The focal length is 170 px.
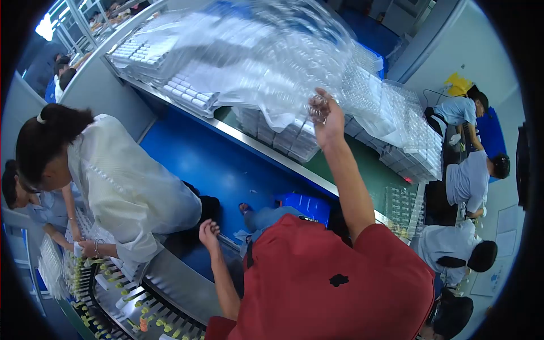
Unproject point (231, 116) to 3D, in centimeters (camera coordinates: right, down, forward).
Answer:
(-16.5, -25.2, 83.6)

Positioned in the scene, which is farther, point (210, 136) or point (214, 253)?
point (210, 136)

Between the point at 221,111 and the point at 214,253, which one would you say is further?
the point at 221,111

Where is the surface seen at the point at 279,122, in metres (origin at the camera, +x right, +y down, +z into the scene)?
(0.047, -0.141, 0.544)

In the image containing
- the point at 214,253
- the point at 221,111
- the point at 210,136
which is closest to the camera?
the point at 214,253

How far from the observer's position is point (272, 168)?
152.2cm

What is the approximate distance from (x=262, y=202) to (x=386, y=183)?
3.320ft

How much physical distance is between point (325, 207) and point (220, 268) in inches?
25.43

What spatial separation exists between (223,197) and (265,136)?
0.87 metres

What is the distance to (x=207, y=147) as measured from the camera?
1.46 meters

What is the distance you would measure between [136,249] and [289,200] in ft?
2.50

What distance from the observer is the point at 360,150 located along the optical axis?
35.19 inches

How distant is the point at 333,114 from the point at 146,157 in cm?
67.6

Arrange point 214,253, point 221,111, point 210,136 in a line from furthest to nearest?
1. point 210,136
2. point 221,111
3. point 214,253

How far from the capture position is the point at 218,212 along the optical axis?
1376 mm

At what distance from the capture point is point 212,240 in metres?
0.54

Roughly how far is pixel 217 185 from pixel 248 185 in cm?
26.8

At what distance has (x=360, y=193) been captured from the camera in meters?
0.35

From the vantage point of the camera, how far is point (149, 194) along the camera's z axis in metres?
0.46

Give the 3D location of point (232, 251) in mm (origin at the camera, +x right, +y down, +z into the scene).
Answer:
(-269, 711, 1323)

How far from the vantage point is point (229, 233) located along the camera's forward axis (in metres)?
1.39

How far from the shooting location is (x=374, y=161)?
0.84 m

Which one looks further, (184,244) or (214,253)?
(184,244)
